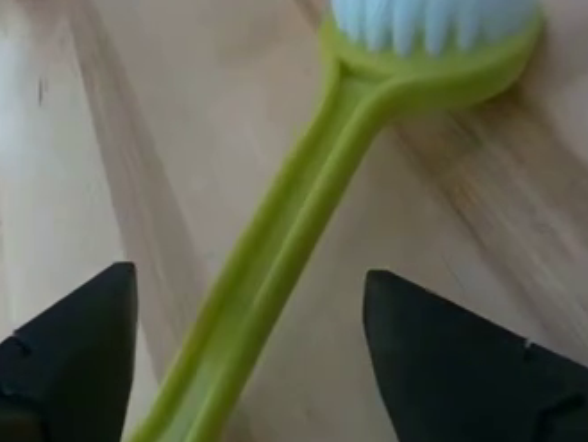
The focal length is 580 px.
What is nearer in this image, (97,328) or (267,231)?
(97,328)

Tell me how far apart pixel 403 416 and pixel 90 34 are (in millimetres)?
162

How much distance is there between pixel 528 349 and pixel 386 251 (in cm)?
4.4

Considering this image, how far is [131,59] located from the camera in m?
0.177

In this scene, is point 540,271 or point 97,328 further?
point 540,271

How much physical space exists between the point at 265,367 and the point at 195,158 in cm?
5.8

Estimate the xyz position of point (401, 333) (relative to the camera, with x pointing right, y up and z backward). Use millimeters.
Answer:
(16, -17, -93)

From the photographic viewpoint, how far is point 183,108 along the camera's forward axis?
6.28 inches

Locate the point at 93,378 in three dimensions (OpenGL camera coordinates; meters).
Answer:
(-0.027, -0.021, -0.076)

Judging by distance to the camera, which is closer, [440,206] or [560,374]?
[560,374]

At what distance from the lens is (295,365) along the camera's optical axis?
12.1cm

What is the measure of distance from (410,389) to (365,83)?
59mm

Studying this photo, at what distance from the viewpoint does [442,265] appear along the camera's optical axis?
0.115 metres

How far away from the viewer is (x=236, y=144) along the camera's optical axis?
0.482ft

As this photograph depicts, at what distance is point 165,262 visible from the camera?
0.471 feet

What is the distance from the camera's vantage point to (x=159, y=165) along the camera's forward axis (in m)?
0.156

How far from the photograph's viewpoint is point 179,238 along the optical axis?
0.473 feet
